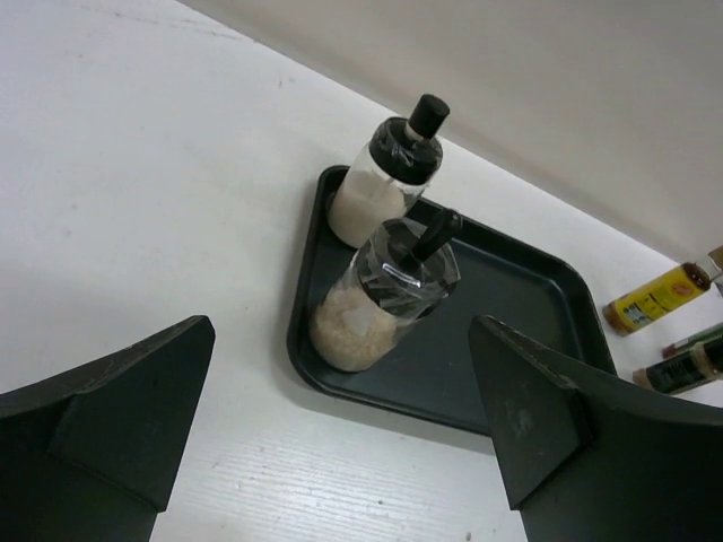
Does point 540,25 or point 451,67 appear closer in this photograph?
point 540,25

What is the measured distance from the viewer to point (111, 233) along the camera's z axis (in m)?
0.312

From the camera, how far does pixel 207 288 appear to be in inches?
12.66

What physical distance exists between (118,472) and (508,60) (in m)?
0.597

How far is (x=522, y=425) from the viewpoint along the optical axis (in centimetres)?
10.4

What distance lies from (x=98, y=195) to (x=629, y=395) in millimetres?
352

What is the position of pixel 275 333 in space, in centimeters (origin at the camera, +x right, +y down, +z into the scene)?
(-5.8, 4.2, 32.5)

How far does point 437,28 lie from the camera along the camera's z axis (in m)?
0.524

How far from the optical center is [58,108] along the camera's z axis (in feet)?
1.154

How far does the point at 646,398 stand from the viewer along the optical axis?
0.250ft

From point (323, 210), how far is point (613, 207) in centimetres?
53.0

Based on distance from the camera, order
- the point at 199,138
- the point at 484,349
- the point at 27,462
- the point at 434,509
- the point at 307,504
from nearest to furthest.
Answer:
1. the point at 27,462
2. the point at 484,349
3. the point at 307,504
4. the point at 434,509
5. the point at 199,138

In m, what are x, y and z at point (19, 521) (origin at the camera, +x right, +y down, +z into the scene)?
(-0.054, 0.039, 0.070)

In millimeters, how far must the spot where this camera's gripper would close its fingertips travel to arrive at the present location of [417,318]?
138

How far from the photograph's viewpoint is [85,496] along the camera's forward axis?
8.3 cm

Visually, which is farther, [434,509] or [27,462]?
[434,509]

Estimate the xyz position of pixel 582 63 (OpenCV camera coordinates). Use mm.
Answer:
(281, -262, 534)

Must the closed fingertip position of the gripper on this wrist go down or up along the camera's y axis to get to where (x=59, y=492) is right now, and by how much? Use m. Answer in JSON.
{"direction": "down", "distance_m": 0.021}

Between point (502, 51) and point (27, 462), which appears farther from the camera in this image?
point (502, 51)

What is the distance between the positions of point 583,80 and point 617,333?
319 millimetres

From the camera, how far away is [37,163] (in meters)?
0.317

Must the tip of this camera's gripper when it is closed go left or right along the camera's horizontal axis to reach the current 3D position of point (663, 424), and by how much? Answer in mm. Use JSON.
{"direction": "right", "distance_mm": 44}

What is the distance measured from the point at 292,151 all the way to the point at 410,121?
15.8cm

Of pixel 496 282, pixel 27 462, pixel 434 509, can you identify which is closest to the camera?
pixel 27 462

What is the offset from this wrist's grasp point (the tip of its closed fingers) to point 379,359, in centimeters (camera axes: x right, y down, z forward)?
(2.4, 4.6, 18.5)

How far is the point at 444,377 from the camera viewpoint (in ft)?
1.219

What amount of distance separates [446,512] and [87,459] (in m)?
0.284
